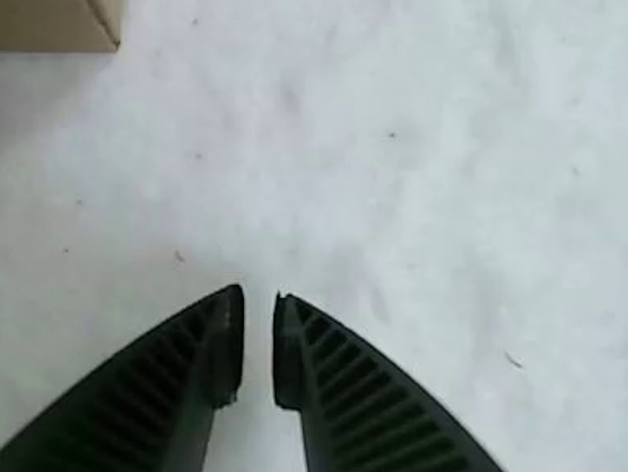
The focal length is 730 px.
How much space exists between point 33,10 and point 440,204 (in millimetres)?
84

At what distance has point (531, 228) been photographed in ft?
0.498

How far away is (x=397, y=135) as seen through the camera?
0.495ft

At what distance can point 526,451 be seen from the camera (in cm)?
14.9

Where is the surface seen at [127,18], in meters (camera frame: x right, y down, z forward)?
(-0.037, -0.043, 0.146)

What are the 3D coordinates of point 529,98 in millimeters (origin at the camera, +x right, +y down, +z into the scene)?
(45, -28, 153)

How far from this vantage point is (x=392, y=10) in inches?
5.99

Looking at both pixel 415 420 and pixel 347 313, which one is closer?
pixel 415 420

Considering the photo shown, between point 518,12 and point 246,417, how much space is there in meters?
0.100

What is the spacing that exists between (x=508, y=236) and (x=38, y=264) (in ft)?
0.309

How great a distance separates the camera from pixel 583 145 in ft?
0.504

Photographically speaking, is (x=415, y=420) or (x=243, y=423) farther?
(x=243, y=423)

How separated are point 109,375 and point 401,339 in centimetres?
6.1

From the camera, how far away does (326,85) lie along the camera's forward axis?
15.0 cm

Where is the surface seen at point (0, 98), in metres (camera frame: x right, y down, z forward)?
(-0.062, -0.027, 0.143)

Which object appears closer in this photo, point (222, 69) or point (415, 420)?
point (415, 420)

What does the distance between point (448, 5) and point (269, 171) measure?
0.051 m

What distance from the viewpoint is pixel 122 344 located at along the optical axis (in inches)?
5.65

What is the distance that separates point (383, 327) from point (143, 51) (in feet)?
0.241

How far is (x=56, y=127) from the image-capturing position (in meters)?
0.144

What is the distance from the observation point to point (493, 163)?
5.97 inches
